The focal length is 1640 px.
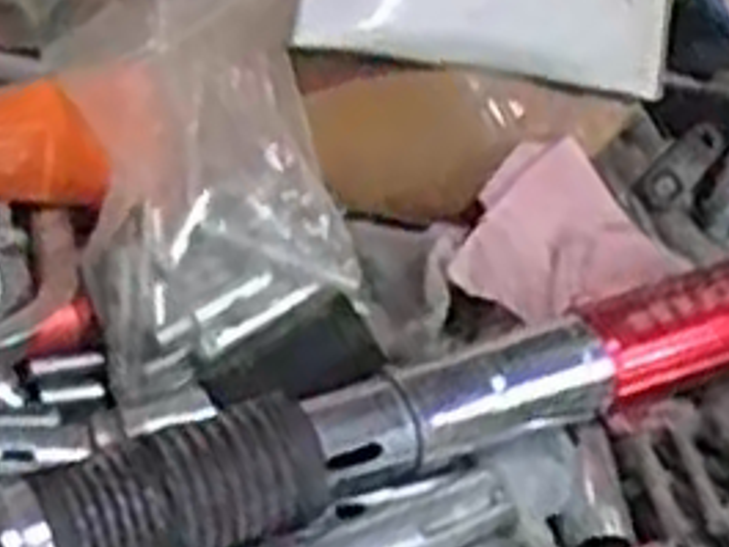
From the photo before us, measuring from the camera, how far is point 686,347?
0.58 metres

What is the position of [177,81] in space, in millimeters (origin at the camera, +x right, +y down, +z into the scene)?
(-65, -67, 570)

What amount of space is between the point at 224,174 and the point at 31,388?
104 millimetres

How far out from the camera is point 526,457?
558 mm

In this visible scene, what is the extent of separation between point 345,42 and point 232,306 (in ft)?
0.37

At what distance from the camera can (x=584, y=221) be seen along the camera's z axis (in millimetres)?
629

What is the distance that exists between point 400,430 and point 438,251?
9.1cm

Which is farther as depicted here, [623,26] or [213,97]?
[623,26]

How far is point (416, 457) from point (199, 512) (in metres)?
0.08

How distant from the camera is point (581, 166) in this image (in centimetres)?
63.7

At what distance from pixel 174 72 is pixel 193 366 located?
0.344 ft

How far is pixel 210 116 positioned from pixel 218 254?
51 mm

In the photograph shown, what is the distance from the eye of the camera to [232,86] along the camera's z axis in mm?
587

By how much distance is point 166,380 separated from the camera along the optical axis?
58.3cm

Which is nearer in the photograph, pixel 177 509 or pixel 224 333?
pixel 177 509

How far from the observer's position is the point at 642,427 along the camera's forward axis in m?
0.58

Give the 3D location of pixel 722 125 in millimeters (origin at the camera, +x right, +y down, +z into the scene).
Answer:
(157, -66, 729)

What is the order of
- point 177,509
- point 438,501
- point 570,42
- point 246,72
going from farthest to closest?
point 570,42
point 246,72
point 438,501
point 177,509

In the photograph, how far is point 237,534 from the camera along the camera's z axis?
48.9cm

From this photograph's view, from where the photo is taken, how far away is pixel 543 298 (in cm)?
60.1

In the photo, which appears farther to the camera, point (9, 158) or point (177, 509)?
point (9, 158)

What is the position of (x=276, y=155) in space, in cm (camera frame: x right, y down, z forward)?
(-3.2, -4.4, 60.2)

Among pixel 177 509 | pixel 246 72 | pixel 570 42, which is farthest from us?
pixel 570 42
